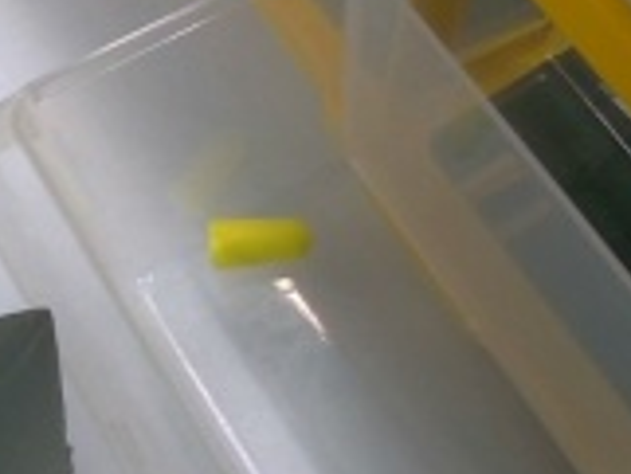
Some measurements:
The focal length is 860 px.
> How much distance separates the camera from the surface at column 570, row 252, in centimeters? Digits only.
14.4
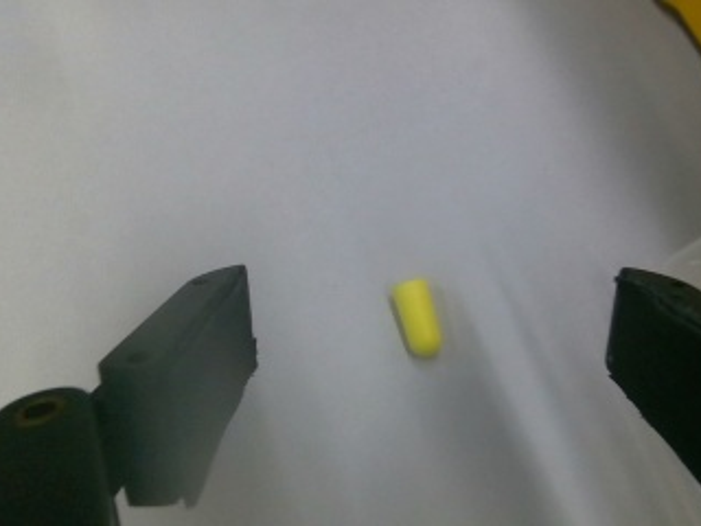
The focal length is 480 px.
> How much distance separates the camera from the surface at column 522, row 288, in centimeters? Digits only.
16.2
